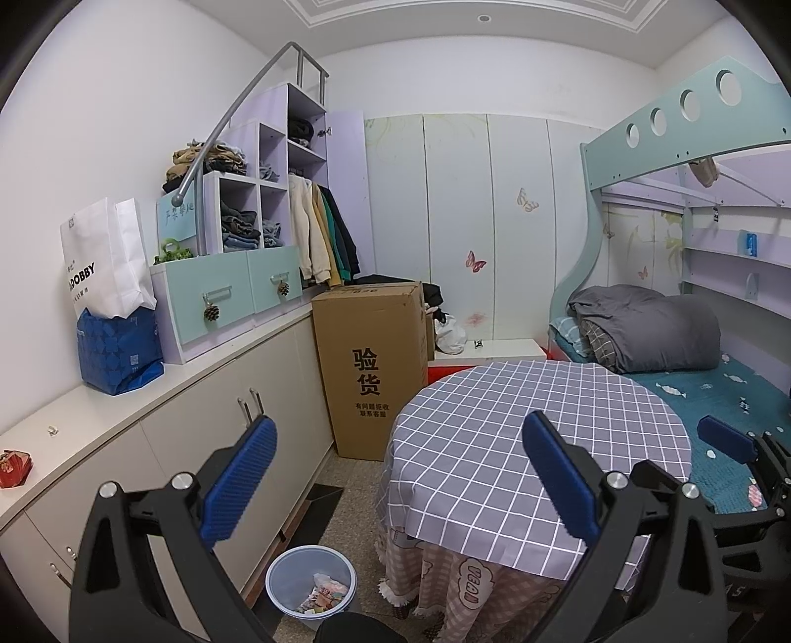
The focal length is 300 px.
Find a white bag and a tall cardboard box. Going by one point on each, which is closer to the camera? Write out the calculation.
White bag: pixel (451, 336), depth ≈ 170.6 cm
Tall cardboard box: pixel (369, 329), depth ≈ 124.6 cm
Compare the depths: 124.6 < 170.6
Closer to the camera: tall cardboard box
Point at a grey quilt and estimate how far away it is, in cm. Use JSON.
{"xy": [655, 331], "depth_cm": 104.8}
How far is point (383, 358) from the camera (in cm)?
127.7
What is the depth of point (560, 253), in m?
1.667
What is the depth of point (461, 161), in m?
1.626
